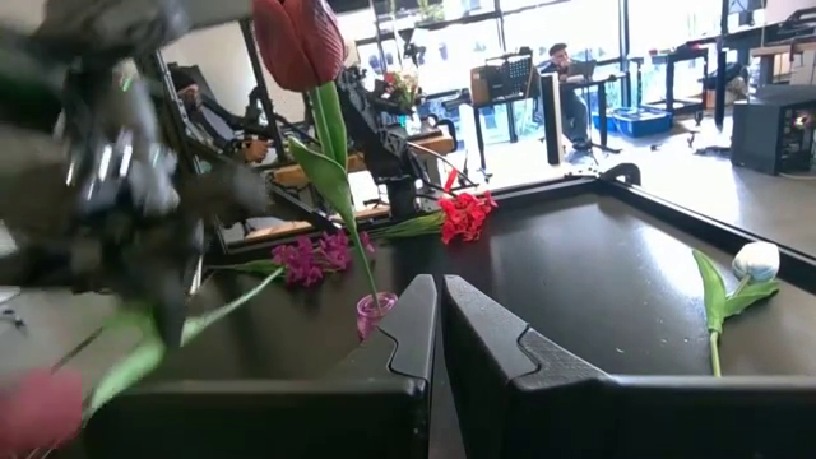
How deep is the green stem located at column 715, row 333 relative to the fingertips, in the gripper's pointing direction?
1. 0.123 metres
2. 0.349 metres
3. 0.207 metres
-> 3
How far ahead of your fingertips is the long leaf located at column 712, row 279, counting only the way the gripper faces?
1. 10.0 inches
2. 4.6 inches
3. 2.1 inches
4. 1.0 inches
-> 1
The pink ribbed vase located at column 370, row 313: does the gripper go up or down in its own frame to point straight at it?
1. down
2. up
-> 1
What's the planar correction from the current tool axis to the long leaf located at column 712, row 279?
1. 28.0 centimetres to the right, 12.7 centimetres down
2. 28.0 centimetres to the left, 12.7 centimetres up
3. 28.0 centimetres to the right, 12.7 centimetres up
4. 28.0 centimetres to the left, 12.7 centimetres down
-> 1
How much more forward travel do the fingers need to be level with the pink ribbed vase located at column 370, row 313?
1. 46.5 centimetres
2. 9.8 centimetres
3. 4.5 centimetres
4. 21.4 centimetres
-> 4
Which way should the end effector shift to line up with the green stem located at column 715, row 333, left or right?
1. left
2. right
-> 2
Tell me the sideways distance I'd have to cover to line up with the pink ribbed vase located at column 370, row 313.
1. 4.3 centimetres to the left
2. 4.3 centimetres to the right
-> 1
